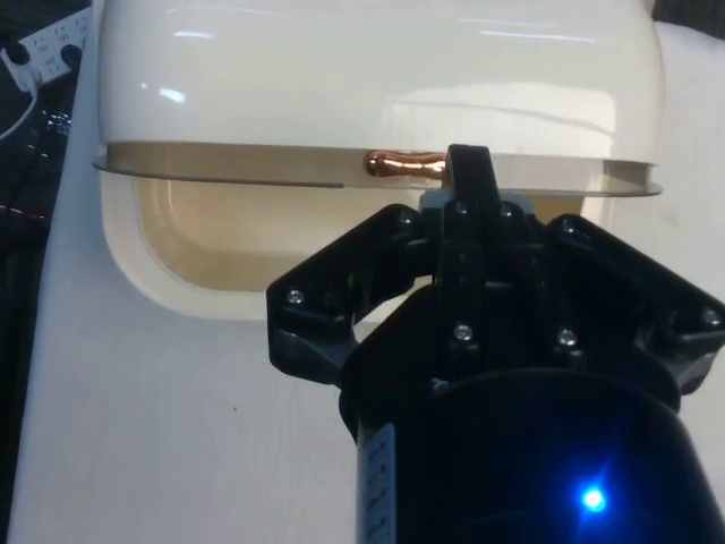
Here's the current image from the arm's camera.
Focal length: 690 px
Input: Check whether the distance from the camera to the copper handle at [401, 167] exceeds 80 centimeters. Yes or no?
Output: no
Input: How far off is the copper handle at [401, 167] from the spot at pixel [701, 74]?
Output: 42.4 centimeters
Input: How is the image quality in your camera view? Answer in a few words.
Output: Slightly soft and grainy.
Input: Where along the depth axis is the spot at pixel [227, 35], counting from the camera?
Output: 32.6 centimeters
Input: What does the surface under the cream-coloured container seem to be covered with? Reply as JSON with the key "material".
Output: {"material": "fabric"}
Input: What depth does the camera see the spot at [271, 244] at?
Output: 60.0 centimeters
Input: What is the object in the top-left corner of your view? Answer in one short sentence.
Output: It is a white power strip with something plugged into it.
